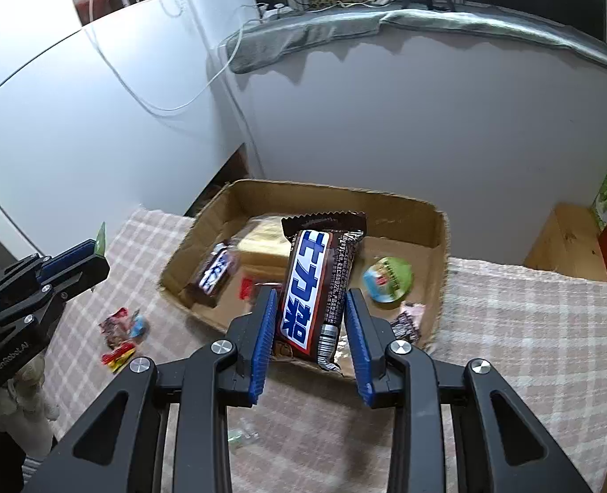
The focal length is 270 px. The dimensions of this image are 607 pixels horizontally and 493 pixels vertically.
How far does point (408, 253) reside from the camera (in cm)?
26.9

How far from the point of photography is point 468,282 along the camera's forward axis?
0.237 m

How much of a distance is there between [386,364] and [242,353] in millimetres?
44

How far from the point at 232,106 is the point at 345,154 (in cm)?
35.6

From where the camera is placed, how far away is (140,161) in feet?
1.590

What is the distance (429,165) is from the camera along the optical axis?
613mm

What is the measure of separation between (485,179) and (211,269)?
656 mm

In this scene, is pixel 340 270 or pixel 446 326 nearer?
pixel 340 270

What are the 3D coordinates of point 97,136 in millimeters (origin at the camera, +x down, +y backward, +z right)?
(-197, -373, -390)

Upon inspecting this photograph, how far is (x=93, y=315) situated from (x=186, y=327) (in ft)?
0.665

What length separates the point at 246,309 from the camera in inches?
10.82

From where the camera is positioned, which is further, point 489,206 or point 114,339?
point 489,206

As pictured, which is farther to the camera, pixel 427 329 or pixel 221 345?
pixel 427 329

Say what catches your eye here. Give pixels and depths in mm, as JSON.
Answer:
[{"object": "brown chocolate bar", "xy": [318, 287], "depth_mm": 111}, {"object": "tan wafer pack", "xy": [260, 240], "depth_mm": 256}, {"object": "checked cloth", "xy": [526, 326], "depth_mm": 188}, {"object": "green-lidded jelly cup", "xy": [387, 279], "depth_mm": 236}]

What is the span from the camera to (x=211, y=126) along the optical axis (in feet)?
2.136

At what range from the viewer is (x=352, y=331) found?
0.318 ft

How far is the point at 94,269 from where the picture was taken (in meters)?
0.134

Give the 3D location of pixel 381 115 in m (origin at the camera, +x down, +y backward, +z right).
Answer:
(-0.299, -0.560, 0.181)
